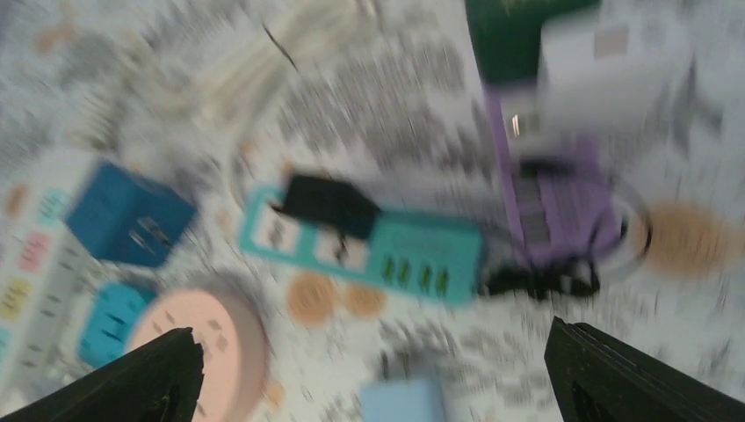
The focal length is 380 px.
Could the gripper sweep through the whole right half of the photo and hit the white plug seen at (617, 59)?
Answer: yes
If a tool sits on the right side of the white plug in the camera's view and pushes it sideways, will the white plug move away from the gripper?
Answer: no
